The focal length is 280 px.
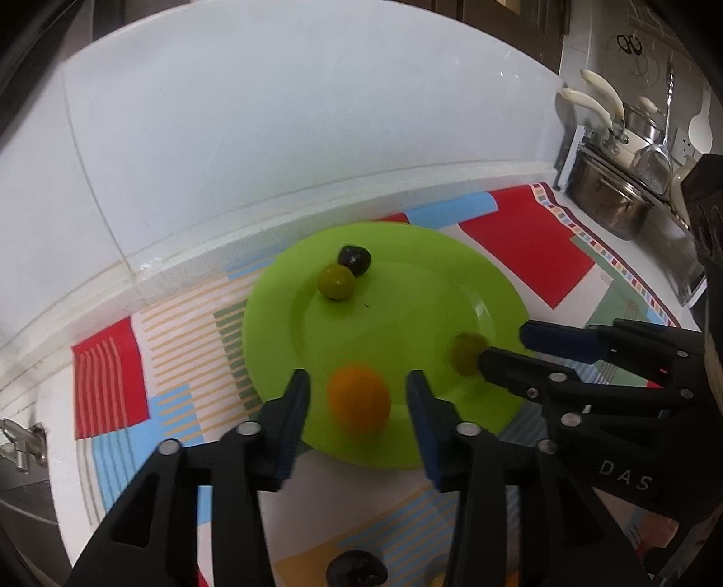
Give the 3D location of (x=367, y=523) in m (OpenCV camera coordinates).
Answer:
(0.005, 0.123, 0.122)

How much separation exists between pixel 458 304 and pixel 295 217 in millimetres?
161

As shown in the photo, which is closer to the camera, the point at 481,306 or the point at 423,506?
the point at 423,506

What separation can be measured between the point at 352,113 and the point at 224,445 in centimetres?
24.9

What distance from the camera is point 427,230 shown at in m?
0.262

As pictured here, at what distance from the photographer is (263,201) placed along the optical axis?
0.220 meters

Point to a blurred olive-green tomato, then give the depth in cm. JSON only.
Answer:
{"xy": [465, 352], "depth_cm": 16.7}

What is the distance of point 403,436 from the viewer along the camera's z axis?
145mm

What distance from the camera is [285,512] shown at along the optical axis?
0.124m

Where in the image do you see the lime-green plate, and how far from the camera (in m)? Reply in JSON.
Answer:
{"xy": [406, 316], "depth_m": 0.213}

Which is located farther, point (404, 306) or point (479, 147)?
point (479, 147)

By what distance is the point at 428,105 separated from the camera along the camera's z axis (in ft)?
0.735

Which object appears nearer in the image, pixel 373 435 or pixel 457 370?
pixel 373 435

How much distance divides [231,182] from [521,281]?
0.288 meters

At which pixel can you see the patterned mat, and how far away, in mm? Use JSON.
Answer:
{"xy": [524, 244], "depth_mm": 295}

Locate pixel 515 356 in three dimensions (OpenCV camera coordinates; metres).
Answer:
(0.074, 0.023, 0.114)

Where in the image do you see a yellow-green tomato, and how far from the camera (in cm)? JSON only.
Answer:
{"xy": [335, 281], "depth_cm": 20.9}

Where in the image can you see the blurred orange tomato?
(359, 398)

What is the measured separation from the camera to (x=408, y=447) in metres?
0.139

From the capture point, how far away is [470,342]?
169 millimetres

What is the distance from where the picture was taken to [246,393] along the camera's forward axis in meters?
0.172

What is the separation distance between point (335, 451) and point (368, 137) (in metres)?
0.253
